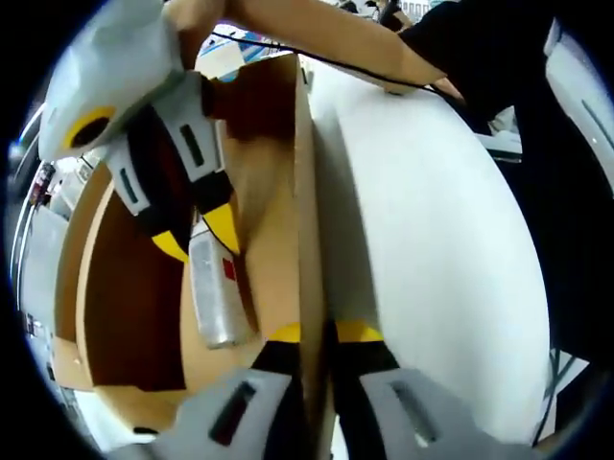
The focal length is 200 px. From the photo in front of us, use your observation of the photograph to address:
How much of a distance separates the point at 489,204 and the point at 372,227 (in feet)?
0.420

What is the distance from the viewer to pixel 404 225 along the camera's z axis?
14.9 cm

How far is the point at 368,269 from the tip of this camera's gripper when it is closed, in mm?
48

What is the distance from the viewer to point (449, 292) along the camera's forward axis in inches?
4.78

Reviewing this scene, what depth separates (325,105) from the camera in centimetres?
23.6

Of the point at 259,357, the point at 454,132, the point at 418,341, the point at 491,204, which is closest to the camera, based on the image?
the point at 259,357

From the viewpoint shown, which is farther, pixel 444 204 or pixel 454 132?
pixel 454 132

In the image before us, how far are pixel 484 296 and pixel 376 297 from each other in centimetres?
9.2

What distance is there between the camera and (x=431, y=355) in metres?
0.105

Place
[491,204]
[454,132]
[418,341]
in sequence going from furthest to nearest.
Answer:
[454,132] → [491,204] → [418,341]

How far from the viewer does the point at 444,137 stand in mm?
187

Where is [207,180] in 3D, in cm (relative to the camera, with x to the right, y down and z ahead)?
(-6.6, -3.1, 10.5)

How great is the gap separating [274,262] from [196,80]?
0.133 meters

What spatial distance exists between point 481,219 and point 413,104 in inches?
7.42

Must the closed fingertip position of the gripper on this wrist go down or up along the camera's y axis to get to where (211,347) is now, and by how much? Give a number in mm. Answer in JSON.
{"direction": "down", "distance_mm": 23}

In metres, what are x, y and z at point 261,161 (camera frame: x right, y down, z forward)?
(-0.058, -0.073, 0.192)

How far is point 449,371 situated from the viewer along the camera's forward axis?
96mm

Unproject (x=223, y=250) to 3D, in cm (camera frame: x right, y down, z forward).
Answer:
(-7.0, 1.3, 13.7)

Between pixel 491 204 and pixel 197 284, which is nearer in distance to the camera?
pixel 197 284

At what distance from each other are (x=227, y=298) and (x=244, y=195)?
100mm

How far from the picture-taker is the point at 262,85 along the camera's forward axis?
167 mm

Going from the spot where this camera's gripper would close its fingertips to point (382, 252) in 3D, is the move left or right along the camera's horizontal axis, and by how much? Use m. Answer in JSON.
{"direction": "right", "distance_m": 0.049}

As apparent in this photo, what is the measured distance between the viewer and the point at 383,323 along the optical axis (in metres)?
0.122

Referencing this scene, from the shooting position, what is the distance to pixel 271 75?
6.20 inches

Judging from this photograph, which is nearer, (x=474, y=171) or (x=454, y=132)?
(x=474, y=171)

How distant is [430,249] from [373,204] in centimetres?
5.9

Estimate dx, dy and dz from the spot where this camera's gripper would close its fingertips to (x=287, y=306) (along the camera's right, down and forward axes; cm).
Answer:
(-1.9, 0.0, 0.9)
